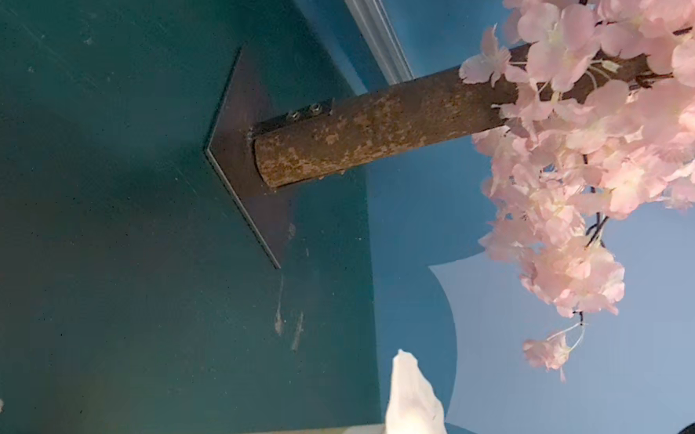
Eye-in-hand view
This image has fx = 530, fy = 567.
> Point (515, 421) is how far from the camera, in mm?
715 mm.
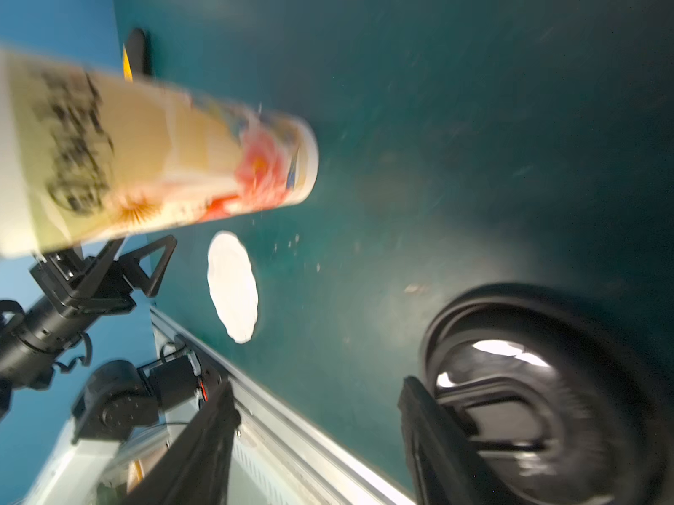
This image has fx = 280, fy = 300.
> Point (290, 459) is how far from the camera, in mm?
278 mm.
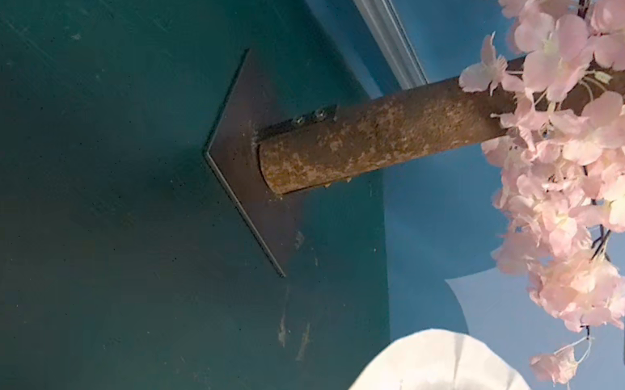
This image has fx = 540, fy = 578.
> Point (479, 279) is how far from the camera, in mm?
736 mm.
